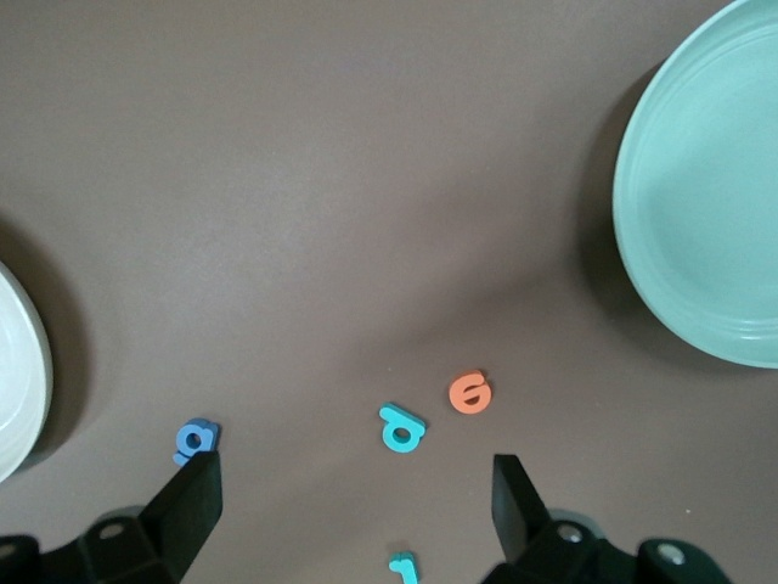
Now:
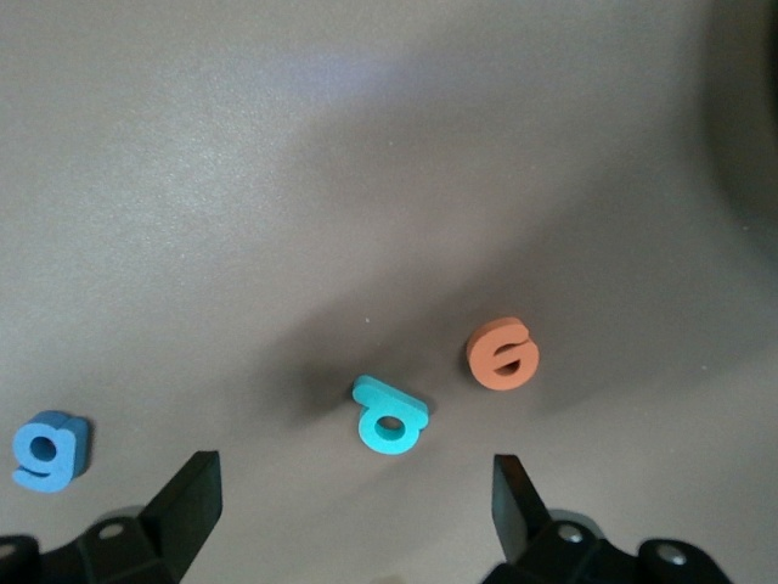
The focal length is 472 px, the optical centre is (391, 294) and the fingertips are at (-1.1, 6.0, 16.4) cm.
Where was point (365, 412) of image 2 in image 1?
[386, 425]
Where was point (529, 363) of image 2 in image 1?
[485, 397]
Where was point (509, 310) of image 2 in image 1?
[472, 366]
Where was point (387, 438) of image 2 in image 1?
[399, 442]
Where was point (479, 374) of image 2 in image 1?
[455, 403]
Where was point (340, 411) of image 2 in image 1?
[371, 424]
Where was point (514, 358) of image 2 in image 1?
[476, 394]
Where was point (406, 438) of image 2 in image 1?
[411, 442]
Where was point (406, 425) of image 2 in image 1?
[411, 434]
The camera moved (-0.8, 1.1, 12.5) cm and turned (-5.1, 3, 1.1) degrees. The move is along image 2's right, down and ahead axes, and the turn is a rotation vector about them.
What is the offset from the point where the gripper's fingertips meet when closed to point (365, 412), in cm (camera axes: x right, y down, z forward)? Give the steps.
Same point in image 1: (386, 425)
Lens distortion: small
With the camera's turn undone = (386, 425) rotated by (5.1, -3, -1.1) degrees = (364, 381)
Disparity in y = 381 - 412 = -31 px
Pixels from centre = 381 - 294 = 87 px
Depth = (focal length * move down - pixels from centre * move ahead) / disparity = (472 * 1.1 - 87 * 12.5) / (-31) = (519.2 - 1087.5) / (-31) = -568.3 / (-31) = 18.3 cm
Right of the camera = (x - centre x) * depth / focal length = (365 - 391) * 18.3 / 472 = -1.0 cm
Down from the camera = (y - centre y) * depth / focal length = (412 - 294) * 18.3 / 472 = 4.6 cm
Offset = (right, down, depth) - fingertips = (-1.0, 4.6, 18.3) - (-1.1, 6.0, 16.4) = (0.1, -1.4, 1.9) cm
Would closing now pinch that exact spot? no
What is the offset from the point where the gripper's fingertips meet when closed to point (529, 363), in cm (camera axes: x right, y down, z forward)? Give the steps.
Same point in image 1: (485, 397)
Lens distortion: small
With the camera's turn undone = (485, 397) rotated by (5.1, -3, -1.1) degrees = (460, 351)
Disparity in x = 460 - 529 = -69 px
Pixels from centre = 460 - 391 = 69 px
Depth = (focal length * move right - pixels from centre * move ahead) / disparity = (472 * (-0.8) - 69 * 12.5) / (-69) = (-377.6 - 862.5) / (-69) = -1240.1 / (-69) = 18.0 cm
Right of the camera = (x - centre x) * depth / focal length = (529 - 391) * 18.0 / 472 = 5.3 cm
Down from the camera = (y - centre y) * depth / focal length = (363 - 294) * 18.0 / 472 = 2.6 cm
Offset = (right, down, depth) - fingertips = (5.3, 2.6, 18.0) - (-1.1, 6.0, 16.4) = (6.4, -3.4, 1.6) cm
Would closing now pinch that exact spot? no
